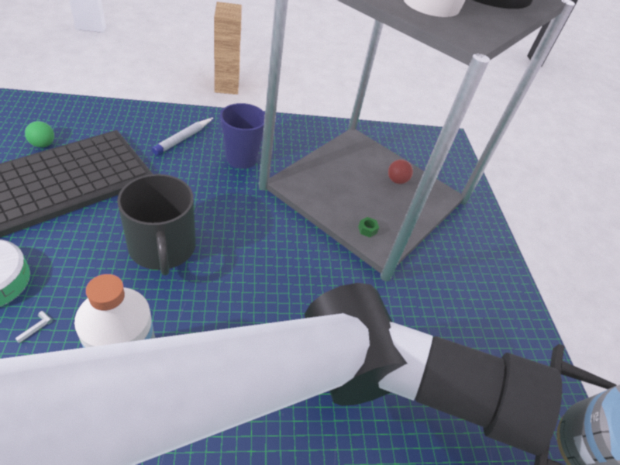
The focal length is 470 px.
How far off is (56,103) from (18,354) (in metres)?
0.48

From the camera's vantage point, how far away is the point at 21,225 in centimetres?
61.7

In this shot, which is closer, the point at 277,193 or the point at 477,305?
the point at 477,305

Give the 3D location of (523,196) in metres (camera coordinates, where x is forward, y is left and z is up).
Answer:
(2.081, -0.942, 0.159)

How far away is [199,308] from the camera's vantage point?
0.58 metres

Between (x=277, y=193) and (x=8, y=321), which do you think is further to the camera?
(x=277, y=193)

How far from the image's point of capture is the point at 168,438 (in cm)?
25.5

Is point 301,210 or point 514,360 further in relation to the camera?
point 301,210

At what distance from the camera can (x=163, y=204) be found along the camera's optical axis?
644 mm

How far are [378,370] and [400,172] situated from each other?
0.40 metres

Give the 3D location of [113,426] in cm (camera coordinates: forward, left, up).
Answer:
(22.4, 9.3, -9.2)

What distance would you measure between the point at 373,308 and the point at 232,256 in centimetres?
24.3

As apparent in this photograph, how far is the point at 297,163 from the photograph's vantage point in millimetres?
779

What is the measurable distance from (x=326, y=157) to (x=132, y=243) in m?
0.36

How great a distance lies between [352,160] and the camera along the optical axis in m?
0.81

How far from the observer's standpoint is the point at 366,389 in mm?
464

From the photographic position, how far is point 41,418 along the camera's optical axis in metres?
0.20
